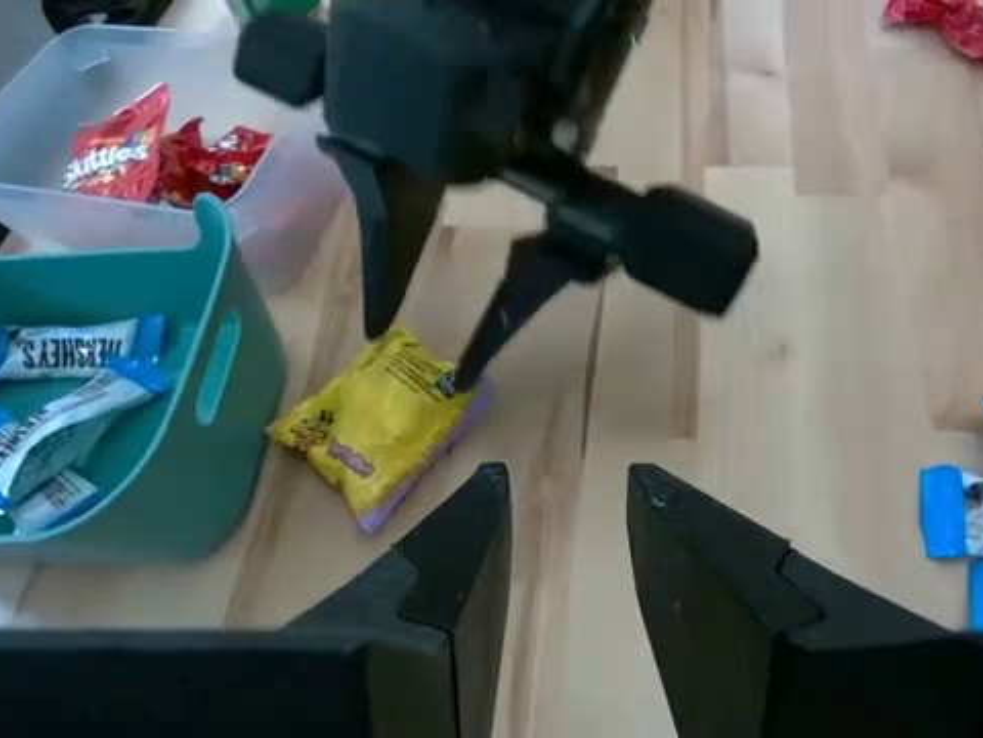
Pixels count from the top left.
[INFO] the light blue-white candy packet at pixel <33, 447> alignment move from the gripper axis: 20.4 centimeters to the left / 6.3 centimeters down
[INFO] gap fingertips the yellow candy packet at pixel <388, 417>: 17.0 centimeters
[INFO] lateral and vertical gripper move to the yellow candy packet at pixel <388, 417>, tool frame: 6.0 centimeters to the left / 5.2 centimeters down
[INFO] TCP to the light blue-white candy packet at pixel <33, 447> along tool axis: 14.3 centimeters
